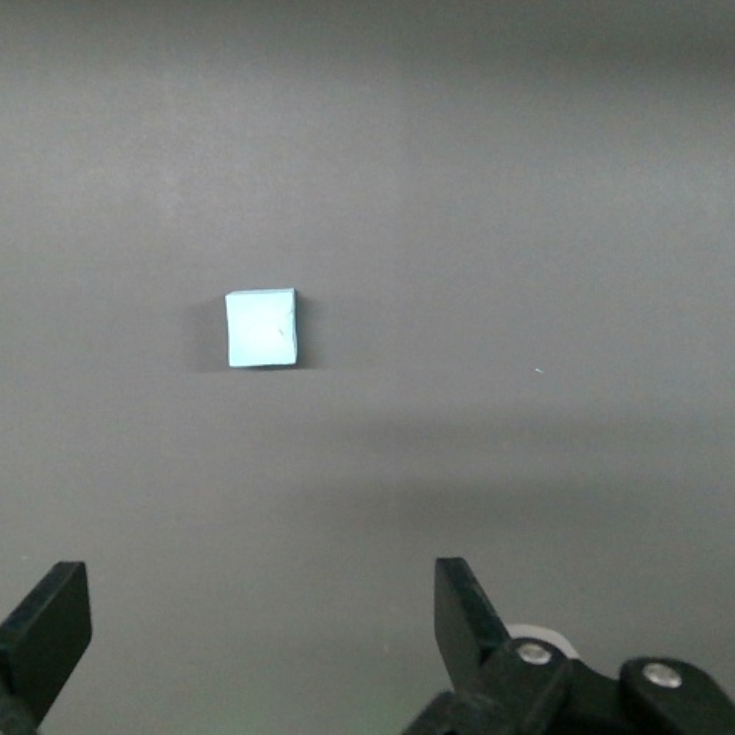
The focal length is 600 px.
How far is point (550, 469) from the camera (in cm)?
58.4
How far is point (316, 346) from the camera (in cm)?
56.9
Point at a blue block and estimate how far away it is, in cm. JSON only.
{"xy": [261, 317], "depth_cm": 50.9}
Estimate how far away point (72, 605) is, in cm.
14.1
